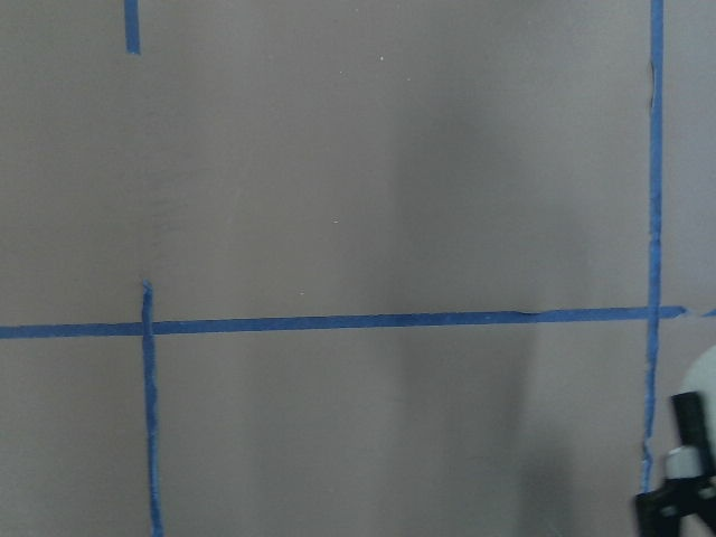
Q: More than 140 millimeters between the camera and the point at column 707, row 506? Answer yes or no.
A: yes
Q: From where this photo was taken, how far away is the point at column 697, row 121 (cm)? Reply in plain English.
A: The camera sees the point at column 697, row 121 at a depth of 40.9 centimeters.
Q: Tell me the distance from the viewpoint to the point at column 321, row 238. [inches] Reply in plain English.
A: Relative to the camera, the point at column 321, row 238 sits at a depth of 15.9 inches.
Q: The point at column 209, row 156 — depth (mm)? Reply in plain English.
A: The point at column 209, row 156 lies at roughly 396 millimeters from the camera.
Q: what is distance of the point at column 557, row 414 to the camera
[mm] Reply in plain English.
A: The point at column 557, row 414 appears at a camera distance of 422 millimeters.
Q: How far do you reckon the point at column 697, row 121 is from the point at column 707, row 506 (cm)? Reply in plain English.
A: The segment joining the point at column 697, row 121 and the point at column 707, row 506 has a length of 29.6 centimeters.
